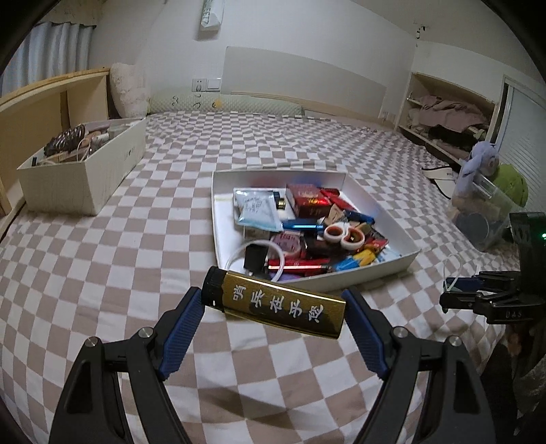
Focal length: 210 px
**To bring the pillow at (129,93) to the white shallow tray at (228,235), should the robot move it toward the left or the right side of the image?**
right

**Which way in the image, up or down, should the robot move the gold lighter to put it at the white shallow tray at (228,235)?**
up

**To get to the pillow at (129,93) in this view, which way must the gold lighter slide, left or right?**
left

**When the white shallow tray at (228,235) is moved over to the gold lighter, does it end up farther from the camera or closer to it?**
closer

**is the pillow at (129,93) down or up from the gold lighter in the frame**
up

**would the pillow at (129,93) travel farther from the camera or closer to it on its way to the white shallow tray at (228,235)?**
closer

